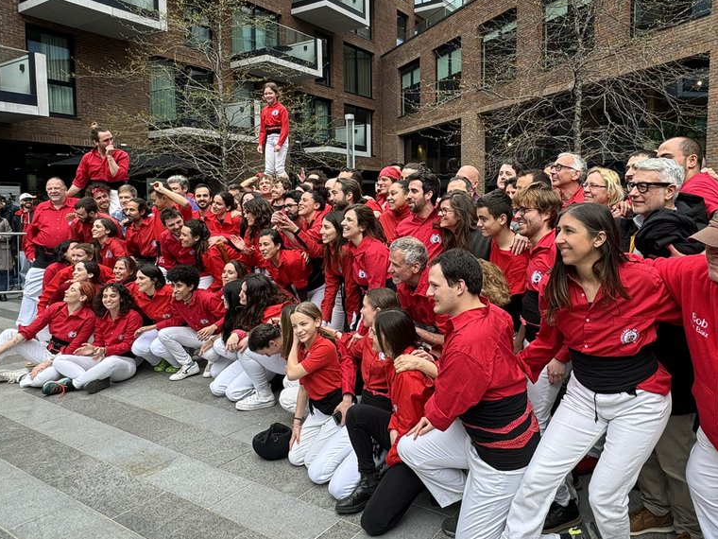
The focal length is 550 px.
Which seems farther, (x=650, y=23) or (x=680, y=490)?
(x=650, y=23)

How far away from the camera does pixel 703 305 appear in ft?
7.88

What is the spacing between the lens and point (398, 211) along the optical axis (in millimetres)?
6000

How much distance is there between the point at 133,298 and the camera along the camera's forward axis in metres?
6.89

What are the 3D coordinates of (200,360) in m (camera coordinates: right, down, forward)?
(-1.86, 1.07, 6.89)

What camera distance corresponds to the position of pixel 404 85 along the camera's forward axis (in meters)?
28.1

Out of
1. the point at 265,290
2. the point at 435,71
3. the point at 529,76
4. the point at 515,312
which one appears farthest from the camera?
the point at 435,71

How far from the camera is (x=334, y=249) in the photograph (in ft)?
19.0

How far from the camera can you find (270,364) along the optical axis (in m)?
5.56

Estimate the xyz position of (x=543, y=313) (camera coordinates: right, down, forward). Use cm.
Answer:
(103, 24, 299)

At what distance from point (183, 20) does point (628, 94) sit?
13.4 metres

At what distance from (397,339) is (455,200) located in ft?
5.45

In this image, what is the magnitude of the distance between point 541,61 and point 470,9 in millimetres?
8561

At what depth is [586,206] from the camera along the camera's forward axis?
2.70m

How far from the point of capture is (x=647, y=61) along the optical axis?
38.8 ft

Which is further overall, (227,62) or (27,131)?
(227,62)

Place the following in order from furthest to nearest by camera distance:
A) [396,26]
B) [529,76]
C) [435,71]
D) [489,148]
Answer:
[396,26], [435,71], [489,148], [529,76]

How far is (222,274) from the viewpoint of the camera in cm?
694

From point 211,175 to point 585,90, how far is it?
1109cm

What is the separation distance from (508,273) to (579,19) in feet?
25.9

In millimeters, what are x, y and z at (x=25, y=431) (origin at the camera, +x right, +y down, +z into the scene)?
(-2835, 1376, 5147)

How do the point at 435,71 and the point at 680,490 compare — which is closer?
the point at 680,490

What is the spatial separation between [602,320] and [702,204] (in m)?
1.08
